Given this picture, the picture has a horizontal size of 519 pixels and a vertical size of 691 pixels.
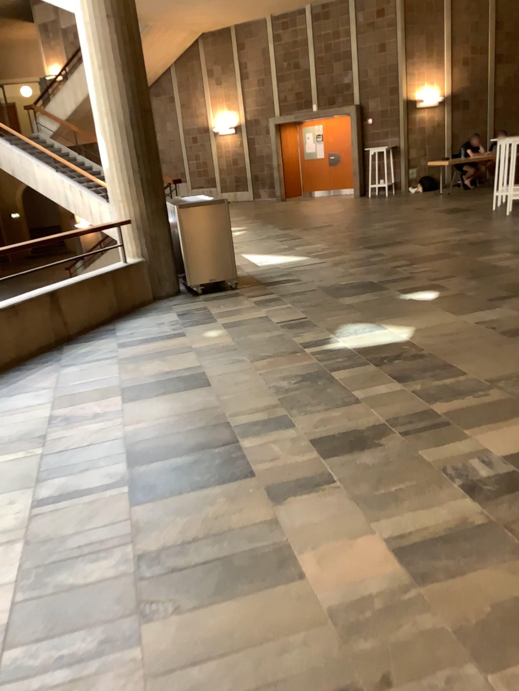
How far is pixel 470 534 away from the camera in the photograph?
2176mm

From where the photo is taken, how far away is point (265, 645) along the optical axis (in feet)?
5.90

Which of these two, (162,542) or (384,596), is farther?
(162,542)

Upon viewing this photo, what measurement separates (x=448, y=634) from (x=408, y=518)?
1.87ft

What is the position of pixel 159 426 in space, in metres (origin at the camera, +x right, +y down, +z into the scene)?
(-0.58, 0.52, 3.33)

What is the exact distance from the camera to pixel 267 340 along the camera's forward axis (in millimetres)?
4598

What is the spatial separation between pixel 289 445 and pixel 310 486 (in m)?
0.40

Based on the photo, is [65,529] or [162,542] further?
[65,529]

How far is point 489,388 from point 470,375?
23 centimetres

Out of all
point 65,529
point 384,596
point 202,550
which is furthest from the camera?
point 65,529

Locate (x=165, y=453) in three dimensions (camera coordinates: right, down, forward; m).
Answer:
(-0.49, 0.61, 3.03)

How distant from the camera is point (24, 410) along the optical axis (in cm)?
378

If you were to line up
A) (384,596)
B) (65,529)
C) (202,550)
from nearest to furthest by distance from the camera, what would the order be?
1. (384,596)
2. (202,550)
3. (65,529)

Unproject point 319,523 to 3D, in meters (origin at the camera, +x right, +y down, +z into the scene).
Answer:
(0.25, 0.76, 2.33)

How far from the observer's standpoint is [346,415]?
3225 millimetres

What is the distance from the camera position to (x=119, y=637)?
1.89 m

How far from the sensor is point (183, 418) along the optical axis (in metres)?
3.41

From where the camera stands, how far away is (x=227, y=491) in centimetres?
264

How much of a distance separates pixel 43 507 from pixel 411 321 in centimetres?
315

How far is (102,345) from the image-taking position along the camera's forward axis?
4.93 metres

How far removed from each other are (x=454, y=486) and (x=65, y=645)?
163 cm

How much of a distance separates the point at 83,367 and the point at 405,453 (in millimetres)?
2695

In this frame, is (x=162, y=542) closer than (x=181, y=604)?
No
